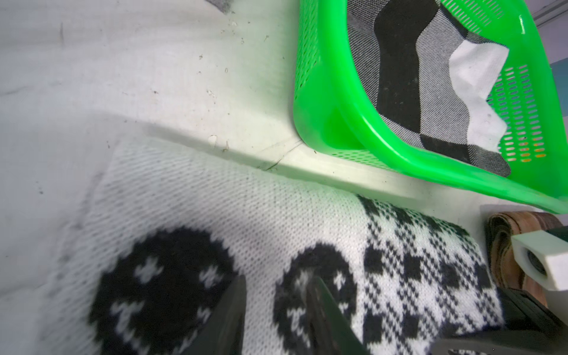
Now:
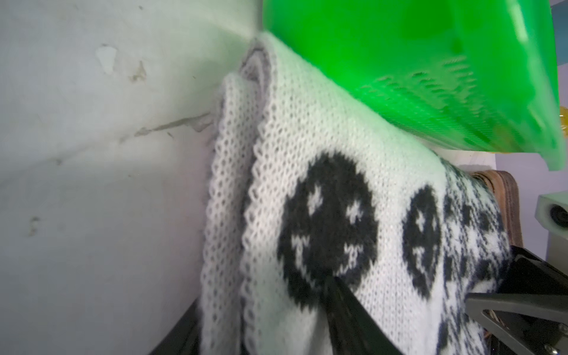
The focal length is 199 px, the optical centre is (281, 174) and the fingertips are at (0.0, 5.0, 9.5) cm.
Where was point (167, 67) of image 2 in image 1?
[239, 142]
